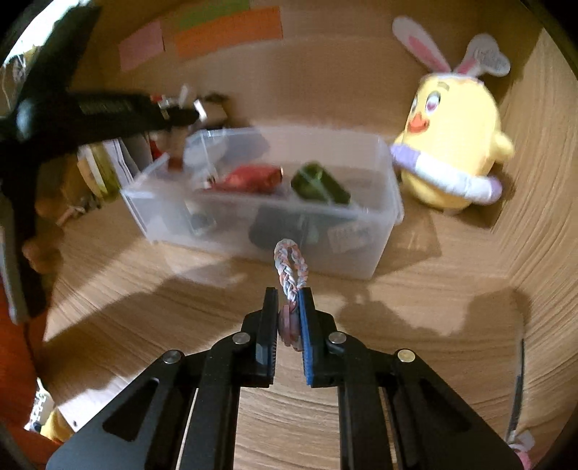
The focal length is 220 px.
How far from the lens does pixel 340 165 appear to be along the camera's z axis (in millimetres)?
272

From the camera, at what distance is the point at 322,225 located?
0.15 m

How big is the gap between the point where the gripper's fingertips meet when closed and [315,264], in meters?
0.07

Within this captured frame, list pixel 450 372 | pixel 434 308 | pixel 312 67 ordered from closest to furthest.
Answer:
pixel 450 372 → pixel 434 308 → pixel 312 67

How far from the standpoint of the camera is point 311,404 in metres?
0.12

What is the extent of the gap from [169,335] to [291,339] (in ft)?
0.40

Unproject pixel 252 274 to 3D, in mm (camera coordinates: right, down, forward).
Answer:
(-30, 31, 200)

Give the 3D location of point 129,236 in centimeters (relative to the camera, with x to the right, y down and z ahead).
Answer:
(-21.6, -0.5, 25.7)

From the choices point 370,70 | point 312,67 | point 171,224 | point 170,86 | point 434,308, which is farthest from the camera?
point 170,86

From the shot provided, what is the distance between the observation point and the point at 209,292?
18.8 centimetres

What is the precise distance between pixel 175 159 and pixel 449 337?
0.27 meters

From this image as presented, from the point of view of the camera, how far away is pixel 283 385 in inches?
5.06

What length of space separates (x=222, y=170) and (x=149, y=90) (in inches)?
11.58

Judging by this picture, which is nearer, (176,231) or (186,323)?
(186,323)

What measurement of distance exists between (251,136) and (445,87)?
254 millimetres

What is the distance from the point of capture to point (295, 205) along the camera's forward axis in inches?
5.71

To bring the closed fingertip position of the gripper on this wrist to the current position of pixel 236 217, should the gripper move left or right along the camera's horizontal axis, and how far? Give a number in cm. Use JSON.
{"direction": "left", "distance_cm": 3.9}

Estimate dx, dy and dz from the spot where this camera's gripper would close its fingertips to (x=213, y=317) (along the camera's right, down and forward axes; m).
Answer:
(-0.060, 0.028, 0.041)

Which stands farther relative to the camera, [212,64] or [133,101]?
[212,64]

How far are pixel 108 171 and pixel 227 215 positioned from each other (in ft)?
1.15

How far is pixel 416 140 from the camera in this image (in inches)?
7.87

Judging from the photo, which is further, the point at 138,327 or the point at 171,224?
the point at 171,224

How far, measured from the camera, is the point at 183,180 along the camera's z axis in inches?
10.85

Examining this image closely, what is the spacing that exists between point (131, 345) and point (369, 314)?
208 mm

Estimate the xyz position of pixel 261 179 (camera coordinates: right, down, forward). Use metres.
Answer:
(-0.027, -0.070, 0.250)

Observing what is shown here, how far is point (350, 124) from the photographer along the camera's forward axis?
321mm

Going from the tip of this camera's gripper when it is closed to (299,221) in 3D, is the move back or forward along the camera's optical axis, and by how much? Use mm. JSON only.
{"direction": "forward", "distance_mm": 24}
